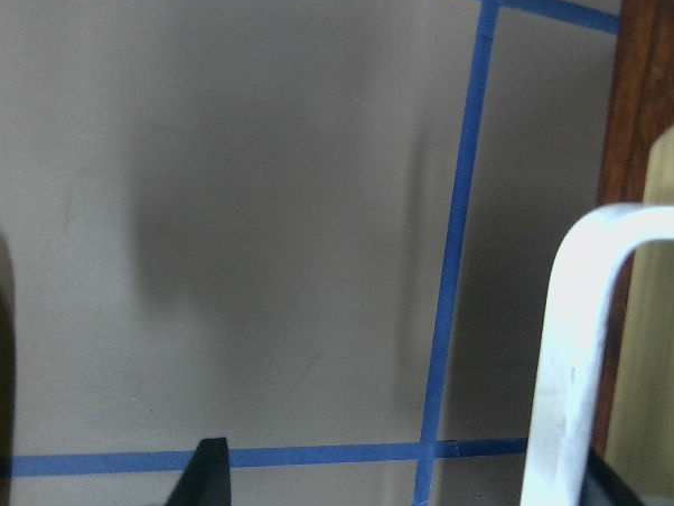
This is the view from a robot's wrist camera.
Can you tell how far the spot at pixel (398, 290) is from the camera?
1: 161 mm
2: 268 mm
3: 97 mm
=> 2
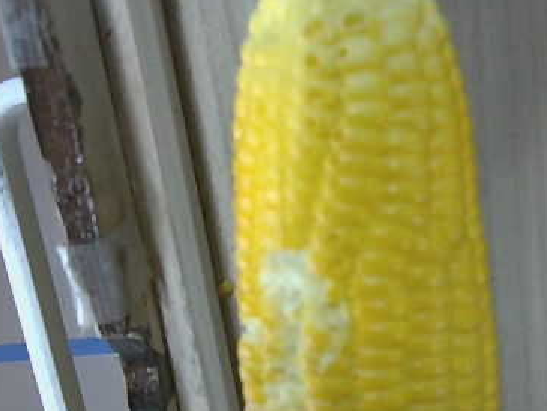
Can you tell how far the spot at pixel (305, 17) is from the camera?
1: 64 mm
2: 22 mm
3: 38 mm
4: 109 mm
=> 4
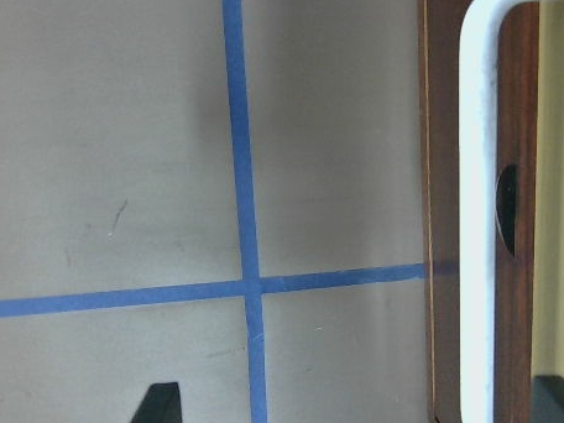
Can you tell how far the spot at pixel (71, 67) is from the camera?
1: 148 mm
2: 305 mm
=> 2
